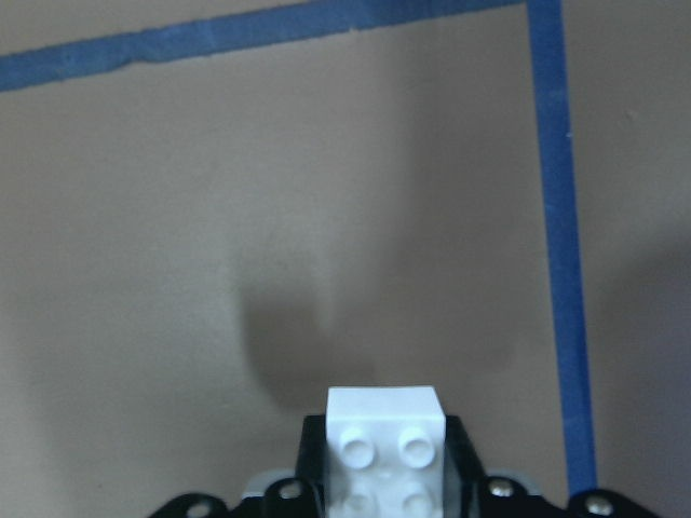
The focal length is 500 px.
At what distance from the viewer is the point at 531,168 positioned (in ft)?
0.509

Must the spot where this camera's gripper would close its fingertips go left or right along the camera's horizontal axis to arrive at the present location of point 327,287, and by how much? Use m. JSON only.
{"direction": "left", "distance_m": 0.019}

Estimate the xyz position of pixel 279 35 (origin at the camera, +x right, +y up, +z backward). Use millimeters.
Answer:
(-21, 67, -149)

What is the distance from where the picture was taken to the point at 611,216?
0.157 meters

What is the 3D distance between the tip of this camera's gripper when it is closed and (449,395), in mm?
26

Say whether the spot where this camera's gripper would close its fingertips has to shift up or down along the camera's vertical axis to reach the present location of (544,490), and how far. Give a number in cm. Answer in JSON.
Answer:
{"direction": "down", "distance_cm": 2.3}

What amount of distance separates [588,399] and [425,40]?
12.8cm

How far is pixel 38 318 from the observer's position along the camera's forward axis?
16.6cm

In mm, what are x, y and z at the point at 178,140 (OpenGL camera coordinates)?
(-53, 37, -155)

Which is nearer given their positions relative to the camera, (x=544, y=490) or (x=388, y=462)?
(x=388, y=462)

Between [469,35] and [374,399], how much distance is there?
11.1 cm

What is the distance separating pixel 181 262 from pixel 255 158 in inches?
1.64

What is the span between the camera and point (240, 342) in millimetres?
167

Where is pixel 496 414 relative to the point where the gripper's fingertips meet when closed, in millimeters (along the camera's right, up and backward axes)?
(38, 5, -10)

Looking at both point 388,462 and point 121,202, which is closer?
point 388,462

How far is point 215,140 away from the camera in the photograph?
0.155 meters

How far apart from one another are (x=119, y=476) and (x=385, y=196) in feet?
0.442

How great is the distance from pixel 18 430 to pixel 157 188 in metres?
0.099

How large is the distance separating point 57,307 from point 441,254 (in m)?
0.127

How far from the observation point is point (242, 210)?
15.9cm

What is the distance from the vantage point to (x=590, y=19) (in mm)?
147

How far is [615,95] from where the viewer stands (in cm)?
15.1

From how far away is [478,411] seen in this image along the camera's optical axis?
170 millimetres

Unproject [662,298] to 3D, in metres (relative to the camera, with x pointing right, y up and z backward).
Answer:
(0.102, -0.012, -0.162)
